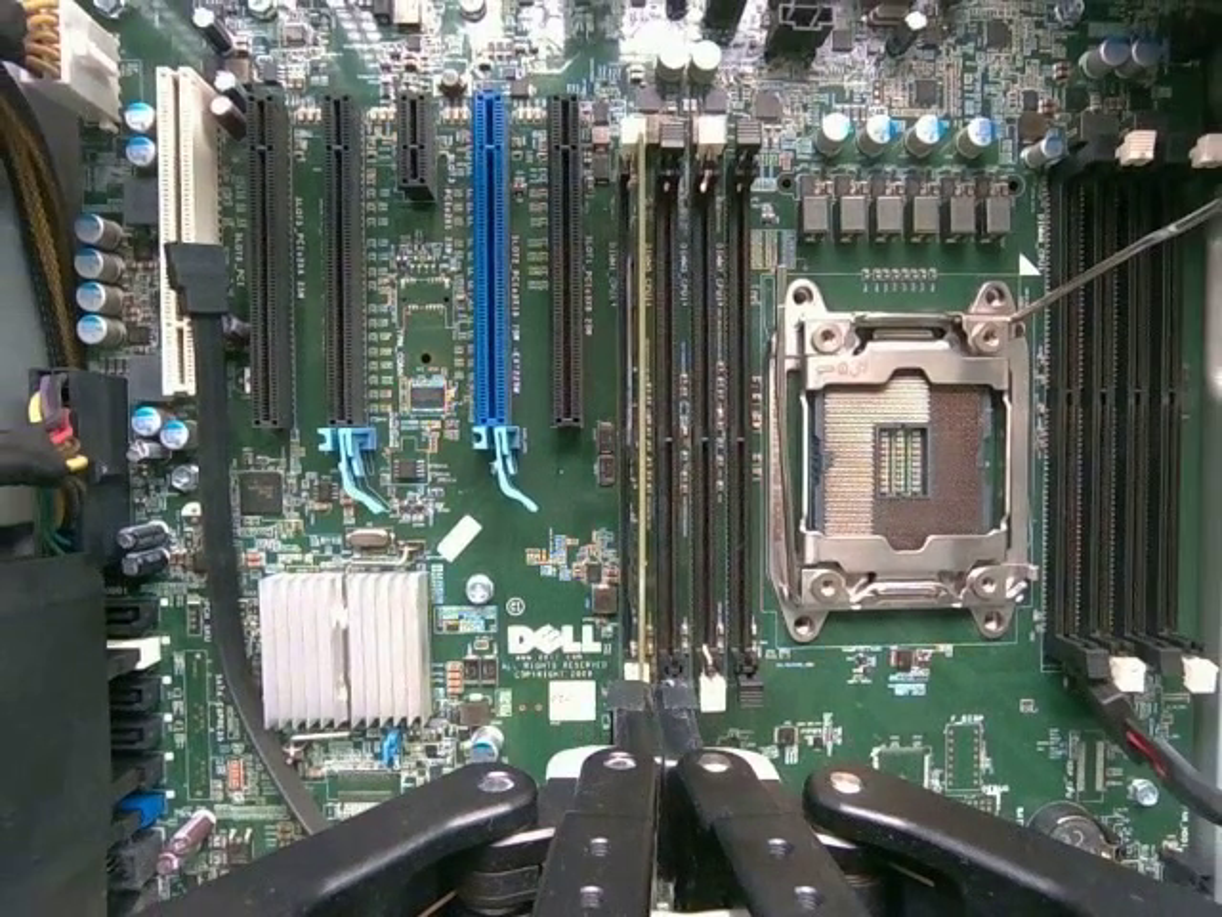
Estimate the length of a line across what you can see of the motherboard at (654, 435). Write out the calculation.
Physical size ≈ 30.3 cm
Endpoints: (129, 452), (1198, 418)
Apparent size = sqrt((1198 - 129)^2 + (452 - 418)^2) = 1070 px
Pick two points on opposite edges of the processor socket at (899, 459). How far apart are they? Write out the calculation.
Physical size ≈ 8.3 cm
Endpoints: (897, 314), (903, 608)
Apparent size = sqrt((903 - 897)^2 + (608 - 314)^2) = 294 px
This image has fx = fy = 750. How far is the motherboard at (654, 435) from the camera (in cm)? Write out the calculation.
Distance = focal length * physical size / apparent size = 750 * 30.3 / 1070 = 21.2 cm
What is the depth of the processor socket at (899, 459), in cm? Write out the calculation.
Distance = focal length * physical size / apparent size = 750 * 8.3 / 294 = 21.2 cm
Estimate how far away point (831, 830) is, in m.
0.094
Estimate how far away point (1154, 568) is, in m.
0.218
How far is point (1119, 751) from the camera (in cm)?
22.2
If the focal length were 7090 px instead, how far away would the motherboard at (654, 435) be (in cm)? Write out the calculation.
Distance = focal length * physical size / apparent size = 7090 * 30.3 / 1070 = 200.8 cm
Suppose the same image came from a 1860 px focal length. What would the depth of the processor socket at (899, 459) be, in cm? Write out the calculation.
Distance = focal length * physical size / apparent size = 1860 * 8.3 / 294 = 52.5 cm
